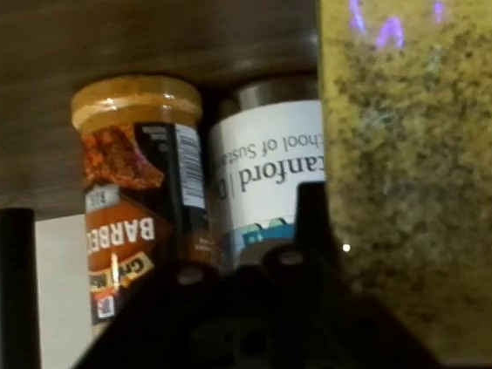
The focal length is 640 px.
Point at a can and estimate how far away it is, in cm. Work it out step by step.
Pixel: (135, 111)
Endpoints: (85, 208), (204, 196)
Span in pixels = sqrt((204 - 85)^2 + (208 - 196)^2) = 120 px
Actual span ≈ 4.7 cm
Distance = focal length * actual span / span in pixels = 640 * 4.7 / 120 = 25.1 cm
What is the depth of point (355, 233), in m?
0.132
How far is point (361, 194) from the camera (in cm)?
13.3
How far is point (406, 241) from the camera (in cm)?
13.1
